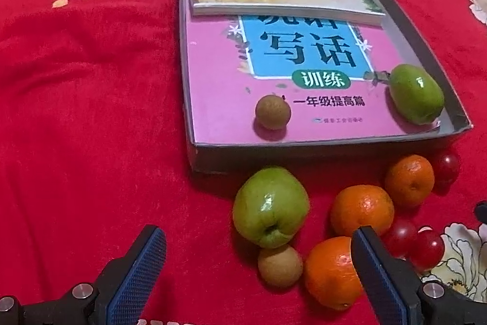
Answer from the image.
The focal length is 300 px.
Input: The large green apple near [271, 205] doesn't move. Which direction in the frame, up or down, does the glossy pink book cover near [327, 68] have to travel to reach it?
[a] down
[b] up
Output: a
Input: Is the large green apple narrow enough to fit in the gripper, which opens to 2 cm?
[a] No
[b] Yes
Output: a
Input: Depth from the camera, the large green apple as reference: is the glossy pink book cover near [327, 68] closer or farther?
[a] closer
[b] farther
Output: b
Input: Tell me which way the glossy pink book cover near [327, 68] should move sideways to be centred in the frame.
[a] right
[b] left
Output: b
